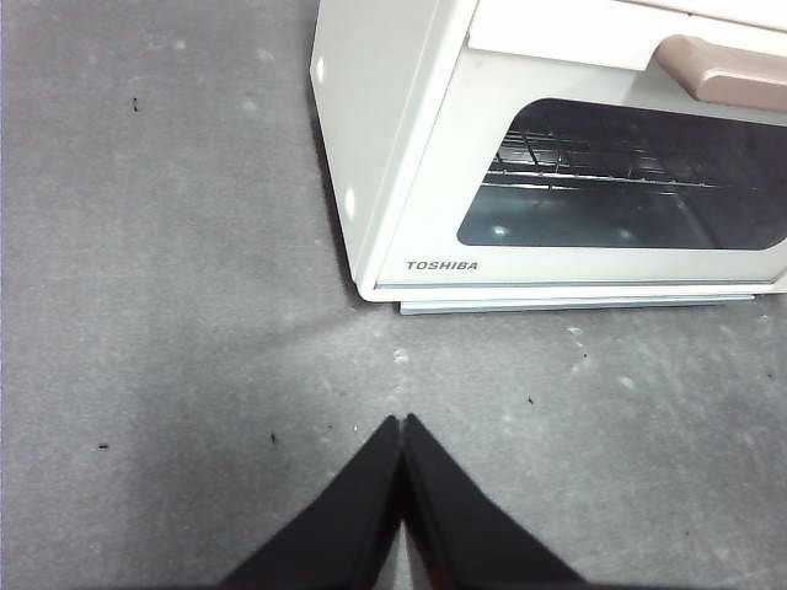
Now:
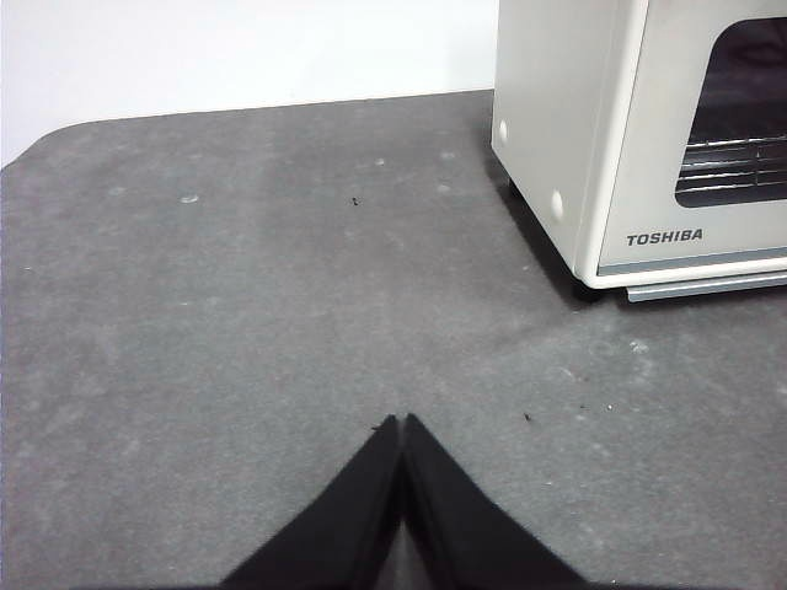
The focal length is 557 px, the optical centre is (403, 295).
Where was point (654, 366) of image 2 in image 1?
[408, 382]
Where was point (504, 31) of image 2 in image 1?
out of view
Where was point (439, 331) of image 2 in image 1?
[203, 318]
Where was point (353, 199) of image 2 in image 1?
[133, 101]
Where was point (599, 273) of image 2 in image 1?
[376, 288]
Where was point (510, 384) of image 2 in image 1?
[266, 395]
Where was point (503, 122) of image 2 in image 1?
[322, 59]
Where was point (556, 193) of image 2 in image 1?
[350, 192]
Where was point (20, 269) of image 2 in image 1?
out of view
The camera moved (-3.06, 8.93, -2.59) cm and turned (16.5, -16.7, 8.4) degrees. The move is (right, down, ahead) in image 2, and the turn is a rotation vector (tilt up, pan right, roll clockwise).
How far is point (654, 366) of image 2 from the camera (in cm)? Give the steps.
Match in image 1: (408, 382)
Lens distortion: small
Corrected for the turn = (408, 382) rotated by (-16.5, 16.7, -8.4) degrees = (613, 554)
Disparity in y = 554 - 366 = 188 px
Pixels from centre = 554 - 295 = 259 px
Depth = (focal length × move down - pixels from centre × move ahead) / disparity = (557 × 8.93 - 259 × (-2.59)) / 188 = (4974.01 - (-670.81)) / 188 = 5644.82 / 188 = 30.0 cm
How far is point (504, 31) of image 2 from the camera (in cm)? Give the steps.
Match in image 1: out of view, so can't triangulate
Depth ≈ 40.1 cm
